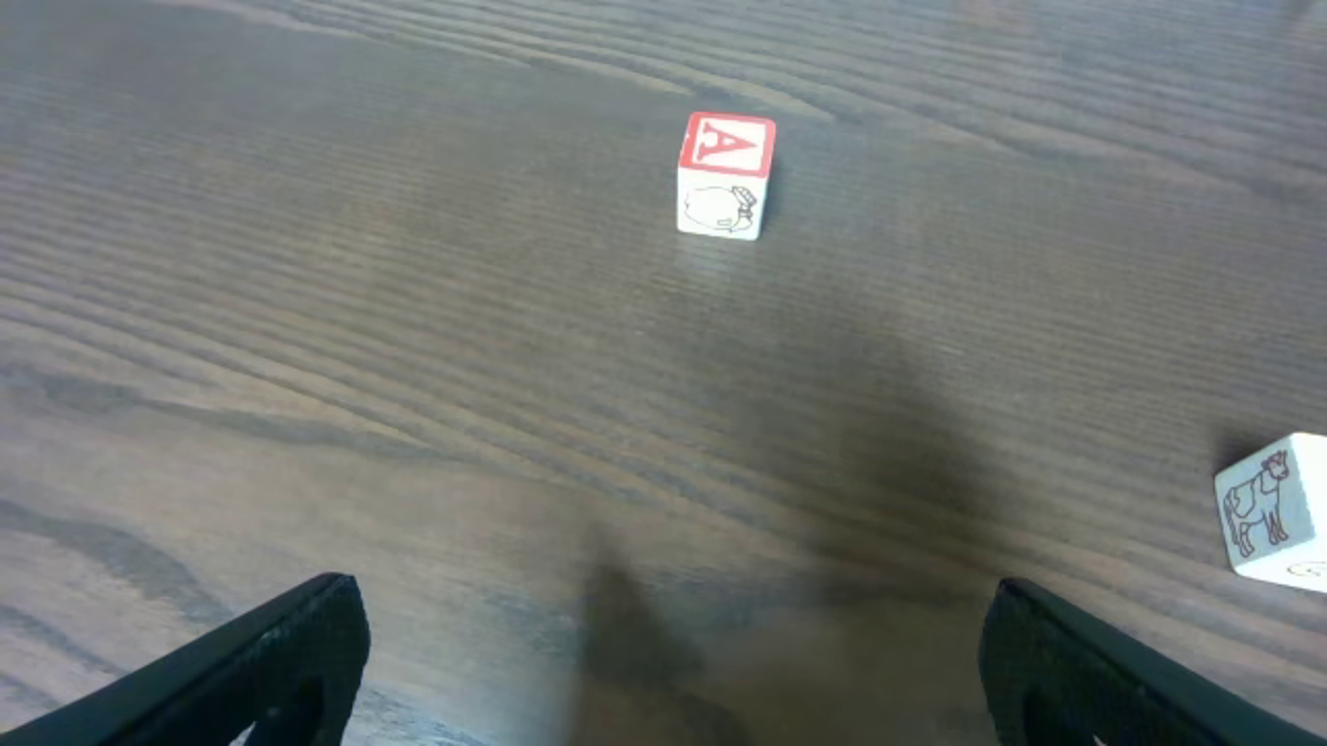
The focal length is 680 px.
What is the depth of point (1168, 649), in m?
0.17
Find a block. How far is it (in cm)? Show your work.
Location: (726, 162)
Opposite edges: (715, 234), (732, 115)
Apparent span = √((732 − 715)² + (234 − 115)²) = 120 px
True span ≈ 4.1 cm
Distance from the camera = focal length × true span ÷ apparent span = 680 × 4.1 ÷ 120 = 23.2 cm
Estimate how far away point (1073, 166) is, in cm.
26.4
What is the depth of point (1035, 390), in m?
0.21
